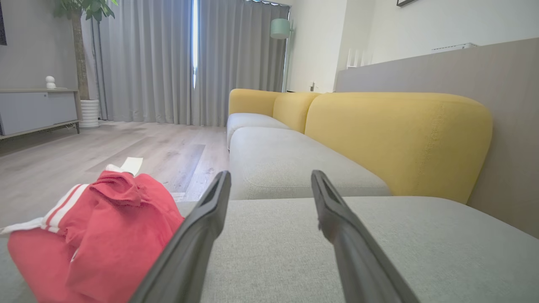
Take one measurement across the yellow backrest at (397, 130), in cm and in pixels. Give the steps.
Real size ≈ 40.3 cm
Opposite edges: (391, 190), (402, 93)
Size in the image = √((402 - 391)² + (190 - 93)²) = 98 px
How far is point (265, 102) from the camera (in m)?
2.787
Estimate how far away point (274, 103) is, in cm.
274.8
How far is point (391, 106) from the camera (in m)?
0.839
